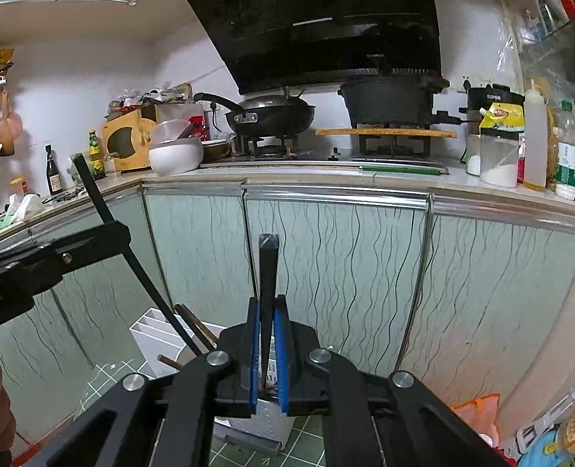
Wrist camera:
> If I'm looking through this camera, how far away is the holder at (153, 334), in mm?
About 323 mm.
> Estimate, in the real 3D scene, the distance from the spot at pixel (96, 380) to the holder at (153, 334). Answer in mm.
Best guess: 292 mm.
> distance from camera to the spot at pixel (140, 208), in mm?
It's about 871 mm away.
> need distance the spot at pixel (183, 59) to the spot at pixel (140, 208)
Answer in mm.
998 mm or so.
